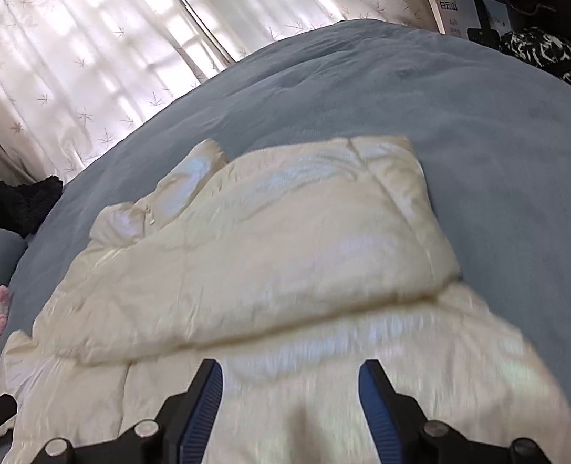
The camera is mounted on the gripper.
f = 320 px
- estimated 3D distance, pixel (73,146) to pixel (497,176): 1.46m
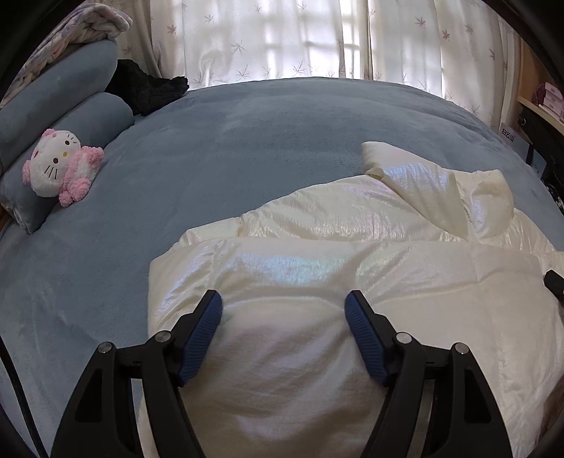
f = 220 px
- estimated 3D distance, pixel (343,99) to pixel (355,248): 0.48m
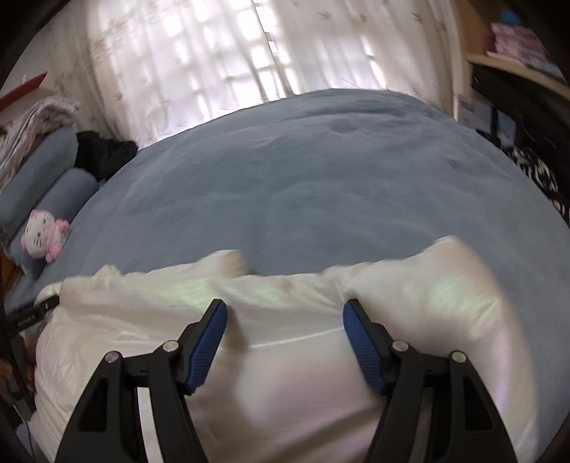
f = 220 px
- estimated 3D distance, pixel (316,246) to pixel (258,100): 0.96m
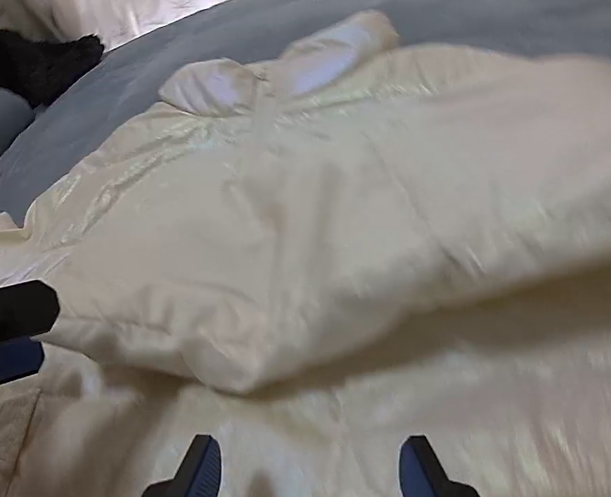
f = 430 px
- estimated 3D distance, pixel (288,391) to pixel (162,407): 0.06m
